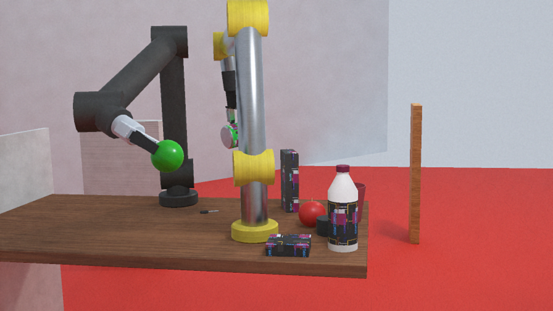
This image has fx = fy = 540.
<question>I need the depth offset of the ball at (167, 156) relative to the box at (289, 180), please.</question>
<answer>Looks like -0.45 m.</answer>
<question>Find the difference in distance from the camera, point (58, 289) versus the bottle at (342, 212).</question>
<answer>0.71 m more distance.</answer>
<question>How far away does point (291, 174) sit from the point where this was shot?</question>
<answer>I'd estimate 1.51 m.</answer>
